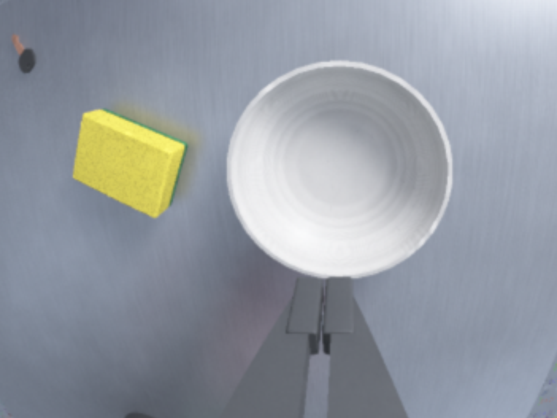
What's farther from the viewpoint: the key seen at 24,56 or the surface at 419,43? -> The more distant is the key seen at 24,56.
When you look at this photo, can you tell me which of the two, the bowl seen at 340,169 or the surface at 170,375, is positioned farther away from the camera that took it? -> The surface at 170,375 is further.
Compare the surface at 443,382 with the surface at 292,61: which one is closer to the camera? -> Should be the surface at 292,61.
Depth-wise, which is further back, the surface at 29,137 or the surface at 256,196? -> The surface at 29,137, I'd say.
Tell me the distance from the viewpoint to the sponge seen at 129,161. -> 10.1 inches.
